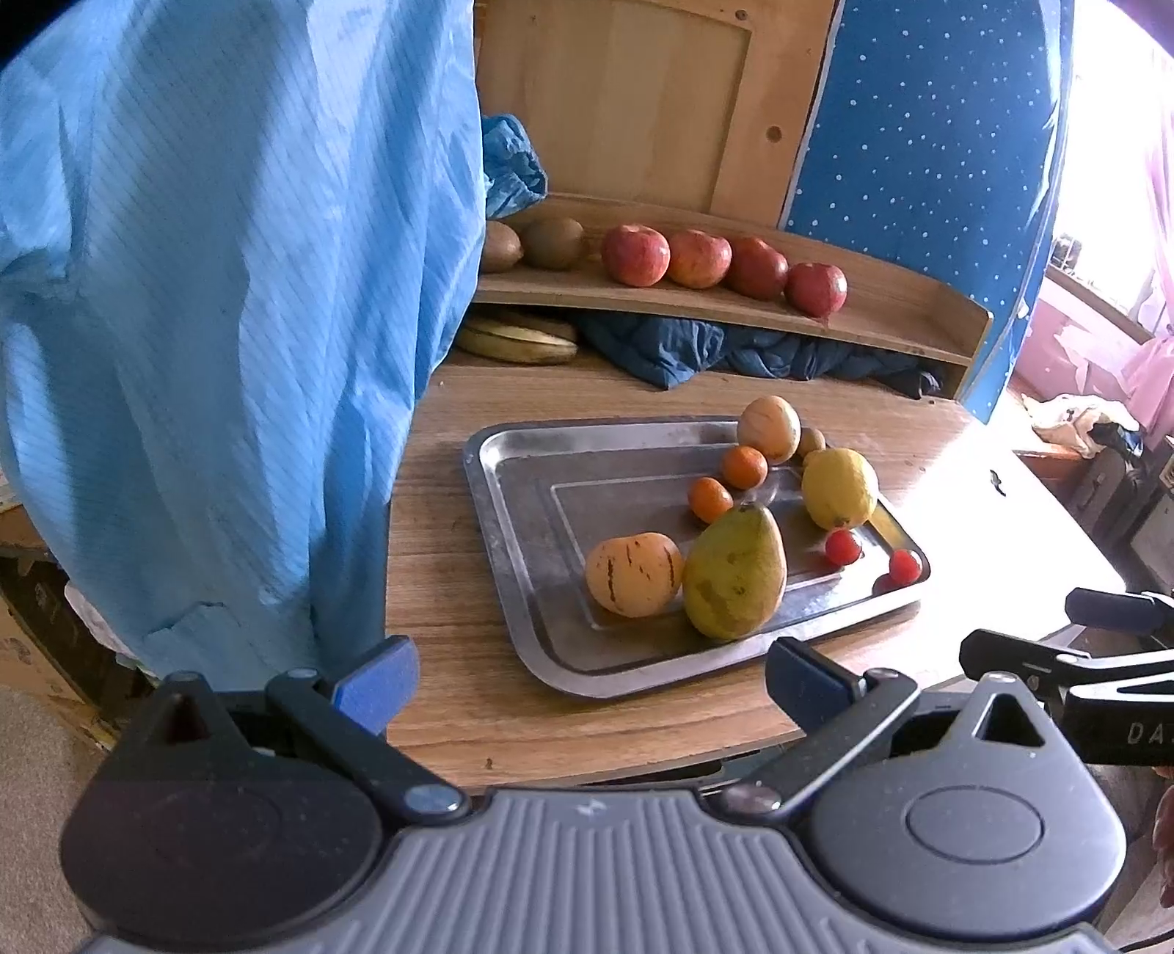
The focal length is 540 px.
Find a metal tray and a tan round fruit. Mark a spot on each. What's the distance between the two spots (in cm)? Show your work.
Metal tray: at (556, 488), depth ≈ 34.2 cm
Tan round fruit: at (768, 425), depth ≈ 38.9 cm
Difference across the image ≈ 16.2 cm
Depth difference = 38.9 - 34.2 = 4.7 cm
Total distance = √(difference across the image² + depth difference²) = √(16.2² + 4.7²) = 16.9 cm
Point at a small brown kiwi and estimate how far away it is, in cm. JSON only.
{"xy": [552, 243], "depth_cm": 44.4}
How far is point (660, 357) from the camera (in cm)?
47.7
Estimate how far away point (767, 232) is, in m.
0.536
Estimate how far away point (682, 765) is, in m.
0.224
